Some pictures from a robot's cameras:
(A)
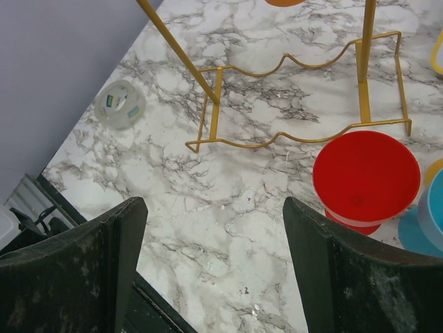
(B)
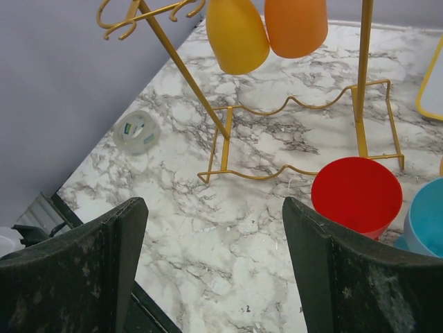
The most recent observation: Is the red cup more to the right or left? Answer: right
